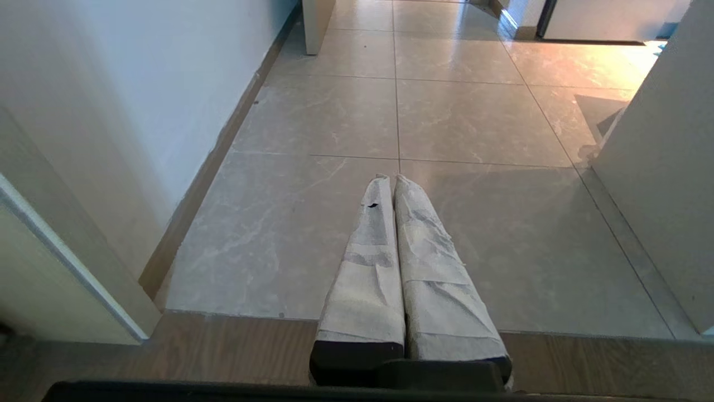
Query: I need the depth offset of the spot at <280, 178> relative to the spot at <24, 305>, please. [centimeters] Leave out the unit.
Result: 46.4
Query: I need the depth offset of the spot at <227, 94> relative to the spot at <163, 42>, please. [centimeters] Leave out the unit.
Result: 40.8
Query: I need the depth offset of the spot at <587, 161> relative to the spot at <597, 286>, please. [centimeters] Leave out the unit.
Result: 36.6
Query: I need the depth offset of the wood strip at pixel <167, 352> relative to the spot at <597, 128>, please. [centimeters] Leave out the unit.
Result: -65.5
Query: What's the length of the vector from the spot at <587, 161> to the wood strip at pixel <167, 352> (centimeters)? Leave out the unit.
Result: 140.0
